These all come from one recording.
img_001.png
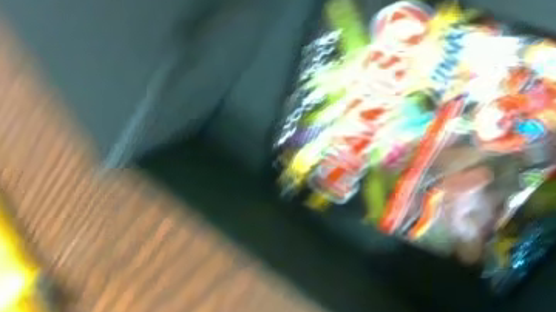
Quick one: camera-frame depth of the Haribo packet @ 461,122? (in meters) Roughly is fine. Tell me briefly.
Looks like 0.23 metres.
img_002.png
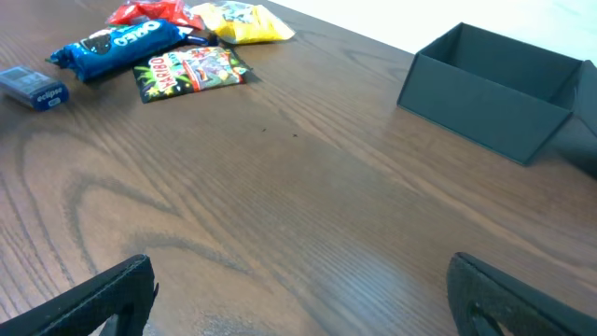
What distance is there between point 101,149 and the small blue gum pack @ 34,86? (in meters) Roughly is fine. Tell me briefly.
roughly 0.13 metres
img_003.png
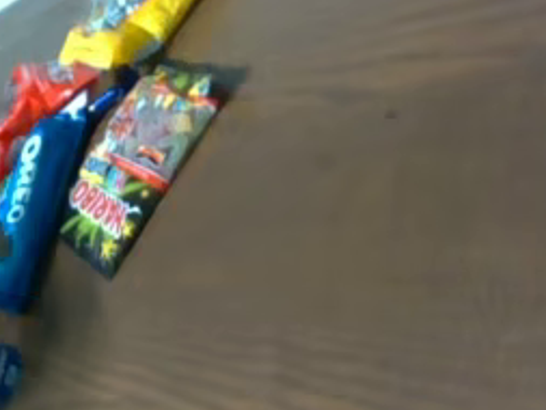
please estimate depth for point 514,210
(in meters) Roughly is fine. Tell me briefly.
Roughly 0.30 metres.
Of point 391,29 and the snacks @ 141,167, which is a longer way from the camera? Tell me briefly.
The snacks @ 141,167, by depth.
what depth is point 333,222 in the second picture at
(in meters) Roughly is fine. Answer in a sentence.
Point 333,222 in the second picture sits about 0.28 metres away.
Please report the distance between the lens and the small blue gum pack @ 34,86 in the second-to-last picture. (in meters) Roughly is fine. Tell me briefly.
0.35 metres or so.
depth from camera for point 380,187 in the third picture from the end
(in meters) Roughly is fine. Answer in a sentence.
It's 0.24 metres away.
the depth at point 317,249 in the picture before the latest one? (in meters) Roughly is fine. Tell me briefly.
Close to 0.26 metres.
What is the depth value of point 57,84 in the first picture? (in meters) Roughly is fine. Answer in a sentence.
The camera is 0.21 metres from point 57,84 in the first picture.
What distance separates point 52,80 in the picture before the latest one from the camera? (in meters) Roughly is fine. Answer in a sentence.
The camera is 0.36 metres from point 52,80 in the picture before the latest one.
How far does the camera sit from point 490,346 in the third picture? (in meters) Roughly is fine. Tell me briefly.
Roughly 0.27 metres from the viewpoint.
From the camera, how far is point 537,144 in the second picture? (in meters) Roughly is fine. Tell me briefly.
About 0.35 metres from the camera.
